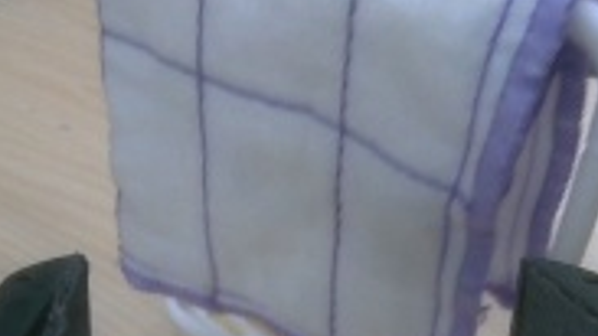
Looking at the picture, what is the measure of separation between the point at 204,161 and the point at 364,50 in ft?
0.215

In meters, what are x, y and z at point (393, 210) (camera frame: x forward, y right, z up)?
(0.181, 0.023, -0.011)

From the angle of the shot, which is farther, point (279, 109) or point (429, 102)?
point (279, 109)

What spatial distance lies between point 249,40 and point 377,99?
0.038m

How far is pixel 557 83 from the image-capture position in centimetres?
15.3

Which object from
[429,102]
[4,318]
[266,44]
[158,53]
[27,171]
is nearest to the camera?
[4,318]

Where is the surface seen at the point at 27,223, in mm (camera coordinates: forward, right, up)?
(381, -150, -30)

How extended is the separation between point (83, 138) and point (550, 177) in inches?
12.99

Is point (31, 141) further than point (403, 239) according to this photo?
Yes

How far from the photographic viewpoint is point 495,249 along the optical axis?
0.573 feet

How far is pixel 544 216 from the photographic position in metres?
0.169

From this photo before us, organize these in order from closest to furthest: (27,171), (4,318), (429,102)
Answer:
(4,318)
(429,102)
(27,171)

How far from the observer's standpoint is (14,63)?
0.502 metres

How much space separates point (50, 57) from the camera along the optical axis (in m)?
0.506

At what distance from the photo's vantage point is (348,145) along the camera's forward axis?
182mm

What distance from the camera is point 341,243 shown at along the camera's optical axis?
0.642 feet

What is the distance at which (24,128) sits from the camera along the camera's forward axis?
1.460 feet

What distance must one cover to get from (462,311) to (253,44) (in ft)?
0.284

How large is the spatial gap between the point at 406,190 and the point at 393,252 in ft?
0.064

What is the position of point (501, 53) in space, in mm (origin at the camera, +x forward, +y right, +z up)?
(151, 40, 23)

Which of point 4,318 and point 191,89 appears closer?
point 4,318

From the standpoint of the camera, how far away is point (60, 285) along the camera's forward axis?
8.7cm

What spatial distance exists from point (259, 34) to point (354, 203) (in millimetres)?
50
